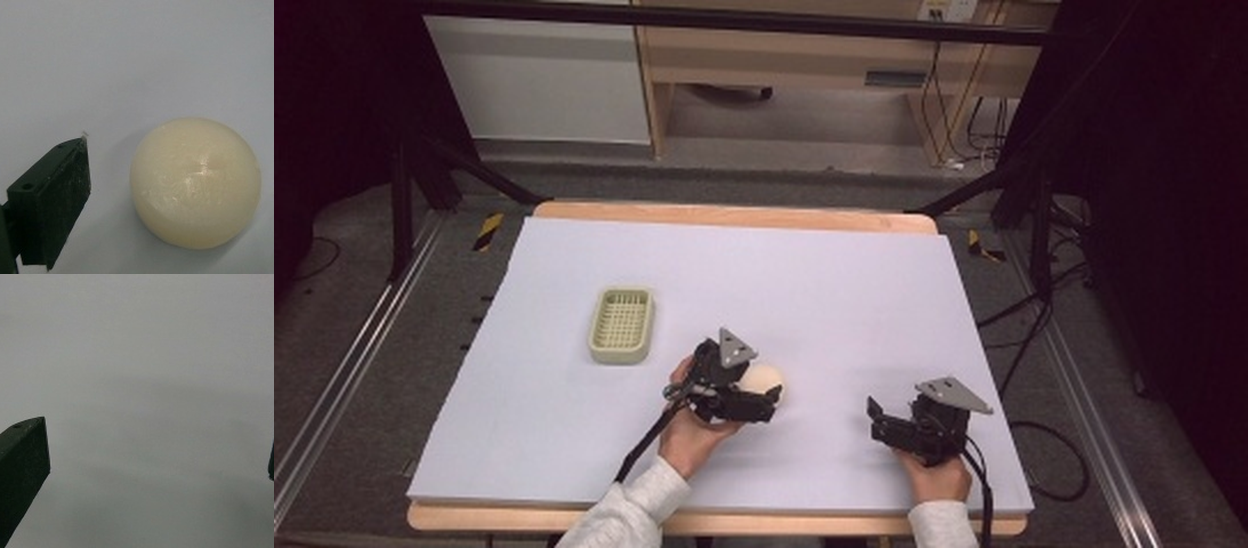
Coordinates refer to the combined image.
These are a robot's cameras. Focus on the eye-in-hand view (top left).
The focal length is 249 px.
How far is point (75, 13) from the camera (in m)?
0.235
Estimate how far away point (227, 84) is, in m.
0.195
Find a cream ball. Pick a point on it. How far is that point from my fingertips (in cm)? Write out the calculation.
Where the fingertips would meet: at (179, 153), depth ≈ 11.4 cm
Cream ball: at (196, 182), depth ≈ 11.6 cm
Forward = object depth − fingertip depth = 11.6 − 11.4 = 0.2 cm
Right of the fingertips ≈ 0.8 cm
Down from the fingertips ≈ 1.3 cm
Distance = √(forward² + right² + down²) = √(0.2² + 0.8² + 1.3²) = 1.5 cm
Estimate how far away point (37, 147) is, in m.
0.160
